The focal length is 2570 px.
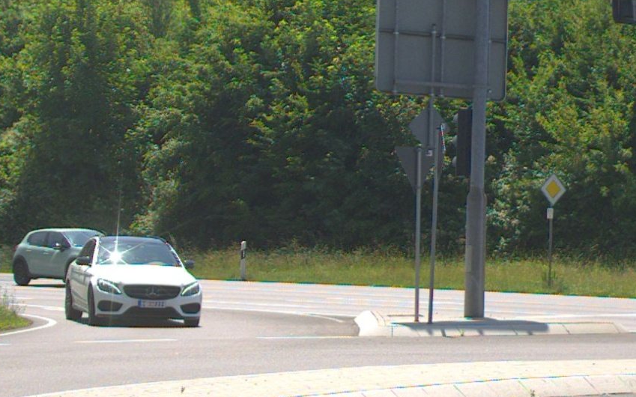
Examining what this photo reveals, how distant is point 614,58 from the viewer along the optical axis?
257 ft

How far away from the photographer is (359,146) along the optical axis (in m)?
78.6

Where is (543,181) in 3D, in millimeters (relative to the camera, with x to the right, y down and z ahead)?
(6736, -510, 76503)

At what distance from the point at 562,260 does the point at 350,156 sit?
17.5m

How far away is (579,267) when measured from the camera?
62863 millimetres

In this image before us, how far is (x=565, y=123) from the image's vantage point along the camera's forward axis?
258 feet

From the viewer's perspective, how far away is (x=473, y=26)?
41773mm

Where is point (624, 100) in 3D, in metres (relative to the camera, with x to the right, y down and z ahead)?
(9.21, -2.93, 76.99)

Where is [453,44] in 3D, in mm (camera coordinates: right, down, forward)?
(2201, -2478, 41585)

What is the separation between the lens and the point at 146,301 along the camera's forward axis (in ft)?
137

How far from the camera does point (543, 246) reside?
76.3 metres

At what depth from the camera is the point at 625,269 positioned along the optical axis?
212 ft

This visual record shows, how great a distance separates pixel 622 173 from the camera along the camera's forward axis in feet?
245
